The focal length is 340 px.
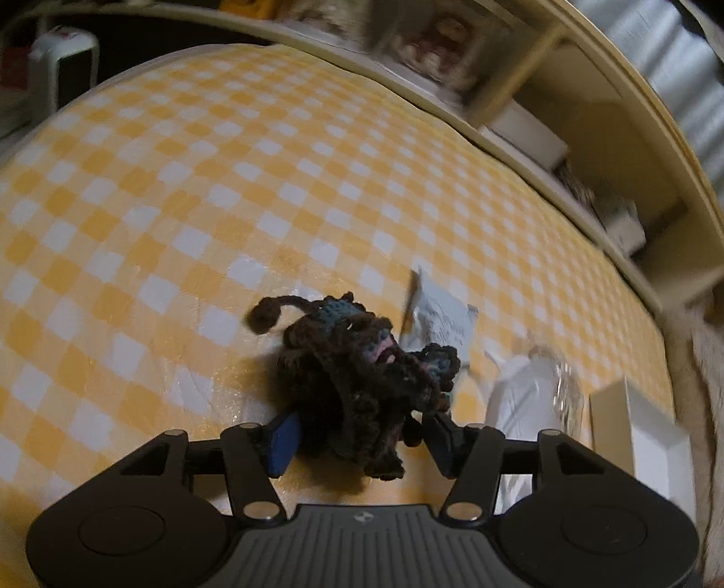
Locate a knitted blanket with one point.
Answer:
[718, 363]

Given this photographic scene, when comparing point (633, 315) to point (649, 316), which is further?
point (649, 316)

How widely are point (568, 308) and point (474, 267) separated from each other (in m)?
0.17

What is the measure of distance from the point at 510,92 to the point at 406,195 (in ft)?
1.02

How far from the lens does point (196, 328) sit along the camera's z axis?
0.16 m

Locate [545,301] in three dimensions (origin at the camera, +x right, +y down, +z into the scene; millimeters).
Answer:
(211, 4, 356)

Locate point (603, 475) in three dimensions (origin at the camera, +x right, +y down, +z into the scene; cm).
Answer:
(5.7, 4.1, 5.7)

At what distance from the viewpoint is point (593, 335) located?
0.39 metres

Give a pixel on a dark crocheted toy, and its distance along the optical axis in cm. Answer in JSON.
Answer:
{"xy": [364, 377], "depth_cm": 12.1}

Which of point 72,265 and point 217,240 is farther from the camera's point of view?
point 217,240

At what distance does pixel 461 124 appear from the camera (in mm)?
485

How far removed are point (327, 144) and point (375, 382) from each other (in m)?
0.25

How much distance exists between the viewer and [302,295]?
0.673 feet

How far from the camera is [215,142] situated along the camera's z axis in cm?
23.3

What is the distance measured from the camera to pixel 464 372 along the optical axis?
0.24m

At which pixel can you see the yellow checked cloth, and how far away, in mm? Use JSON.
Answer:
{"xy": [180, 216], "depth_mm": 186}

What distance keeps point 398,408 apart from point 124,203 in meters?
0.19

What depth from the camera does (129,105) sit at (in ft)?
0.68

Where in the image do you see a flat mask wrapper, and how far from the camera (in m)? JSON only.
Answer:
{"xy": [442, 317], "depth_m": 0.242}

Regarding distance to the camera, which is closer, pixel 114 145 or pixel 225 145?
pixel 114 145

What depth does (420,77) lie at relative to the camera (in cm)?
49.2
